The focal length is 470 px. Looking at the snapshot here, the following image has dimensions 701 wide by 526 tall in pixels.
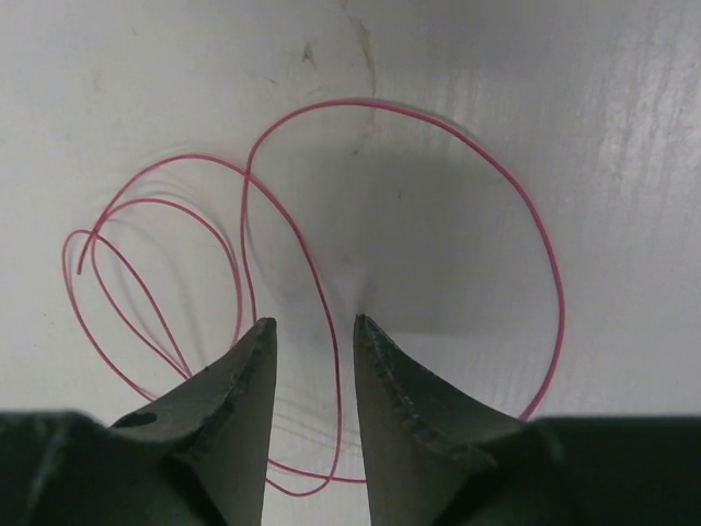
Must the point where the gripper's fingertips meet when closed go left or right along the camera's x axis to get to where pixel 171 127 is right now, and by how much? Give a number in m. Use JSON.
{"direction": "left", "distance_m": 0.046}

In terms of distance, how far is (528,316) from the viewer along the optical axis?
0.439 feet

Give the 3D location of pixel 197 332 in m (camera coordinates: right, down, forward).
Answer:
(-0.059, 0.026, 0.174)

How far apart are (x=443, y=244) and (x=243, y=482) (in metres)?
0.085

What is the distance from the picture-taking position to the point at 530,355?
0.451ft

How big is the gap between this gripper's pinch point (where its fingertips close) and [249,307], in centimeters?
2.7

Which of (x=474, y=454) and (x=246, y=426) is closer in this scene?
(x=474, y=454)

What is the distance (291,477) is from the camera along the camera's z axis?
18.4 cm

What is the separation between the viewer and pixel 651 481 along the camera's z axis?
2.9 centimetres

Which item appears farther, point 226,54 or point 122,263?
point 122,263

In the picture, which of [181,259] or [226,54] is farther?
[181,259]

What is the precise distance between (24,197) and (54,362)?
0.079 meters

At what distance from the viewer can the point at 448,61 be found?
0.119 meters

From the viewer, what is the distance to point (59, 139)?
0.165 meters

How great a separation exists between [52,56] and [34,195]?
2.20 inches

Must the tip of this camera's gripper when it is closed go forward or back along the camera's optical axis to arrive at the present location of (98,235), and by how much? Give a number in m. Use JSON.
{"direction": "forward", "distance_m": 0.025}

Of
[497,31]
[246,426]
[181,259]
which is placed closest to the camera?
[246,426]

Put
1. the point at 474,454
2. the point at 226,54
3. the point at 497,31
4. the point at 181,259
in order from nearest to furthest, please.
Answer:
the point at 474,454, the point at 497,31, the point at 226,54, the point at 181,259

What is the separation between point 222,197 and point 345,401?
0.082 metres

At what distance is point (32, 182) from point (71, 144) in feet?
0.098

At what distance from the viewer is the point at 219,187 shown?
151 mm

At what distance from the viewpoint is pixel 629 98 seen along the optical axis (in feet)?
0.362

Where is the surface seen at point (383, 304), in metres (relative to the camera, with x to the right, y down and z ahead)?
(0.010, 0.012, 0.146)

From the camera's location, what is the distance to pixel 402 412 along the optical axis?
7.5 cm

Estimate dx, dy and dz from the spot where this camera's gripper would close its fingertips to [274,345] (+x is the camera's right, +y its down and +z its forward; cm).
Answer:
(-0.8, 0.6, -2.3)

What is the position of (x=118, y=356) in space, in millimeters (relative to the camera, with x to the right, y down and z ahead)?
(-100, 40, 193)

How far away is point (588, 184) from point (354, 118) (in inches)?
2.46
